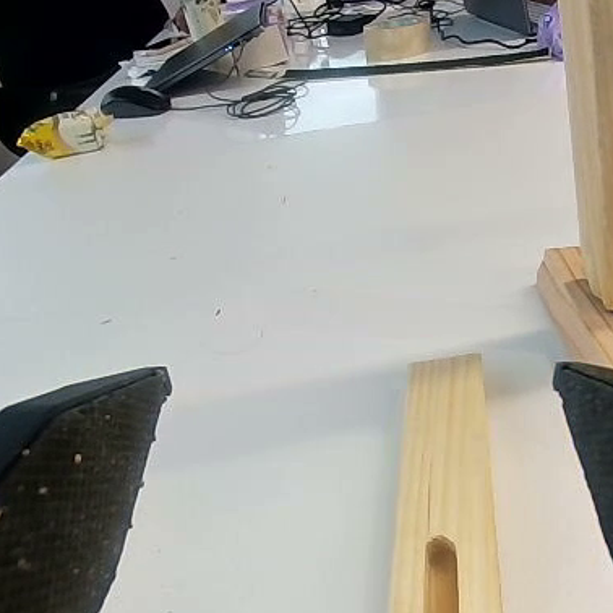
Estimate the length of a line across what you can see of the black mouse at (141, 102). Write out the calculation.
Actual span ≈ 10.0 cm
Opposite edges: (102, 102), (171, 102)
Span in pixels = 171 - 102 = 69 px
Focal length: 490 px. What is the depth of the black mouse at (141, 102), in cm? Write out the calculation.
Distance from the camera = focal length × actual span / span in pixels = 490 × 10.0 / 69 = 71.0 cm
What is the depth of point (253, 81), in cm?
77.9
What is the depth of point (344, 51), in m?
0.873
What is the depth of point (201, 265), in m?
0.361
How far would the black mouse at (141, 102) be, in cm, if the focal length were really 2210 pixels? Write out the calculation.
Distance from the camera = focal length × actual span / span in pixels = 2210 × 10.0 / 69 = 320.3 cm
